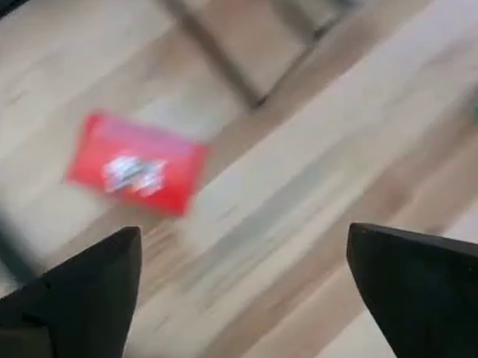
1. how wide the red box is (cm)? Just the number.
4.3
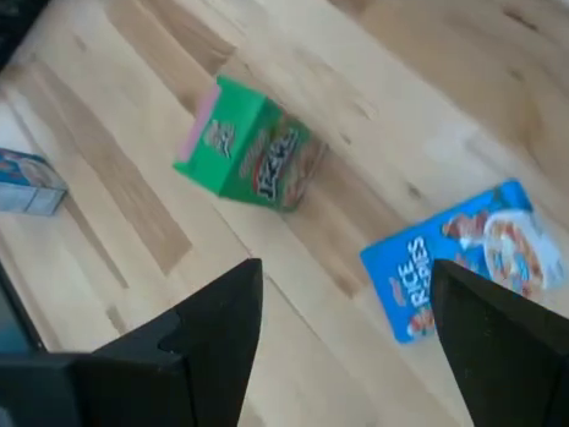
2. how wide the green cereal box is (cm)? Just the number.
7.0
